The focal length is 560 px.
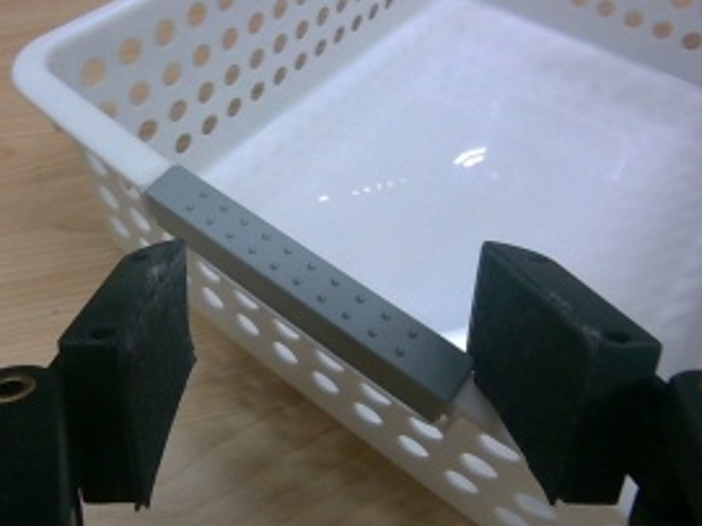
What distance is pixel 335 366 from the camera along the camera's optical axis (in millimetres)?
149

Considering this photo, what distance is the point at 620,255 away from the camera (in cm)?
24.0

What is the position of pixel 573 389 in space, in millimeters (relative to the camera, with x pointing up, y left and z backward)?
(-17, -29, -78)

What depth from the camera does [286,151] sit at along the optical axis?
0.250 metres

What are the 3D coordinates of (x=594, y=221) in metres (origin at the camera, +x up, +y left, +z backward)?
(0.017, -0.100, -0.249)

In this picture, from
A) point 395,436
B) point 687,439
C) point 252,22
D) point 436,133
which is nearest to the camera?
point 687,439

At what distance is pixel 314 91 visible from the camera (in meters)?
0.277

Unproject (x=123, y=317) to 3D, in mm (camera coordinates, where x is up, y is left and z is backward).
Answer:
(-7, 31, -73)

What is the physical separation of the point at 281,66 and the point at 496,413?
195mm

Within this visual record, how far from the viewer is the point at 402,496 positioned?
17.0 cm

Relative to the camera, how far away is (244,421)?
0.177 metres

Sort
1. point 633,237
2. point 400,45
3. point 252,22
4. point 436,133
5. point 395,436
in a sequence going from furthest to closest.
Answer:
point 400,45, point 436,133, point 633,237, point 252,22, point 395,436

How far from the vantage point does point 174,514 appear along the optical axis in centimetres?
15.7

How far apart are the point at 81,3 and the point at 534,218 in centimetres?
27.3

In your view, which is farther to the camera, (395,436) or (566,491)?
(395,436)

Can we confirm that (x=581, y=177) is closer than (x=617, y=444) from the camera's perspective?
No

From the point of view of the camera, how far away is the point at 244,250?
0.333 ft

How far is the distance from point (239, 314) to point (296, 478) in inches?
2.06

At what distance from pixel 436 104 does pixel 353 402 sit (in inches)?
6.84

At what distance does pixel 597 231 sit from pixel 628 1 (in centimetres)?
14.5

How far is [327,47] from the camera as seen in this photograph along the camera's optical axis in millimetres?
272

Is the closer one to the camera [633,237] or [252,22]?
[252,22]

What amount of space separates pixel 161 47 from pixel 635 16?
25.2 centimetres
